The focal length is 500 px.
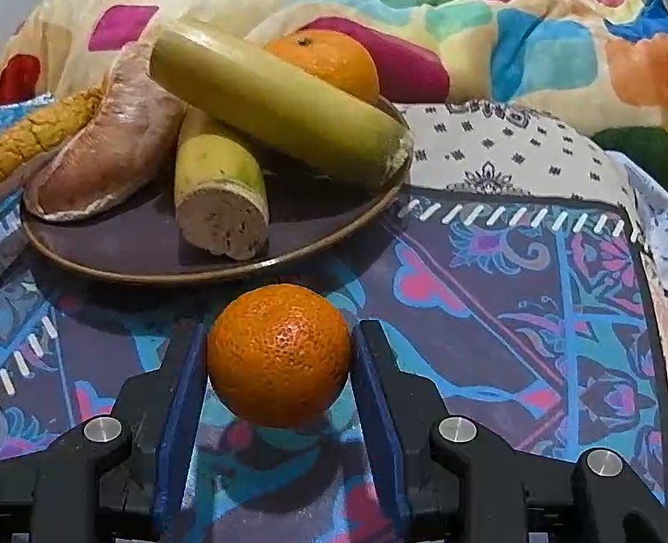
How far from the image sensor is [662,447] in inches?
5.21

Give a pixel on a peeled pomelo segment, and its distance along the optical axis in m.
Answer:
(111, 157), 0.208 m

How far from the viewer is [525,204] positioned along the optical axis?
0.715 ft

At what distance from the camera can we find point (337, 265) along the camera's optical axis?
0.649 feet

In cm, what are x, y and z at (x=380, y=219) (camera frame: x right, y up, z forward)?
(2.0, 2.3, 21.9)

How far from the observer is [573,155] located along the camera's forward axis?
0.792 feet

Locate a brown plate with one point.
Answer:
(160, 266)

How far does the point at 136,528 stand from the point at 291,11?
0.477 m

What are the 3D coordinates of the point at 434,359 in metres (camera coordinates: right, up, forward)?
(0.035, -0.030, 0.167)

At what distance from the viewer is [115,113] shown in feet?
0.688

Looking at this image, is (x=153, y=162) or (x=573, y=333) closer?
(x=573, y=333)

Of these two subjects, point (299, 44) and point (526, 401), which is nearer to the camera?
point (526, 401)

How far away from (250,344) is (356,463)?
0.058 m

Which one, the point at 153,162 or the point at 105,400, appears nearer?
the point at 105,400

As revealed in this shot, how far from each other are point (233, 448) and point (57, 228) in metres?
0.132

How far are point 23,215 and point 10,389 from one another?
8.4cm

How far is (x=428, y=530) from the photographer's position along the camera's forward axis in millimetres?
71

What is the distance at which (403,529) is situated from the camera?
7.1cm

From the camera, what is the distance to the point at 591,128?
1.351ft
